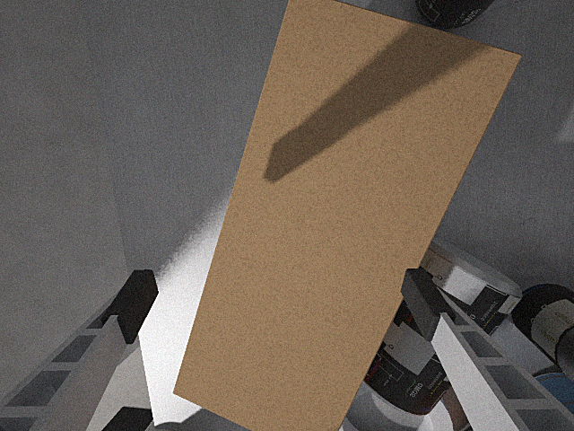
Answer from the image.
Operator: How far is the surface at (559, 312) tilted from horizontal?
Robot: 90 deg
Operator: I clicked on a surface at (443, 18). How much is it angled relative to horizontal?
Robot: 90 deg
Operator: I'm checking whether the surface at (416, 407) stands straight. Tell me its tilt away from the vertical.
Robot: 72 deg
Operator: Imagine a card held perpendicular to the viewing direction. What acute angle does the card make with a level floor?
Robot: 15 deg
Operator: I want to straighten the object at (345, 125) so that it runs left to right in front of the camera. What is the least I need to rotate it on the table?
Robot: 71 deg
